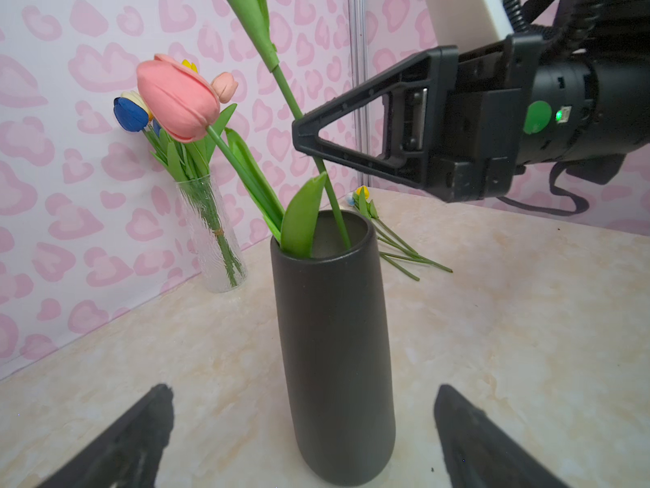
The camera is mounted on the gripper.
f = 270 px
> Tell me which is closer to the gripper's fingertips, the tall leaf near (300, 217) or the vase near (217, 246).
the tall leaf
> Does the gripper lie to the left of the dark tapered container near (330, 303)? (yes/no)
yes
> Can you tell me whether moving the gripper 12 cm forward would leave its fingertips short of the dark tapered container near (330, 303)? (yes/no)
no
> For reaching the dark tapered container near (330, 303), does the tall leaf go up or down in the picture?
down
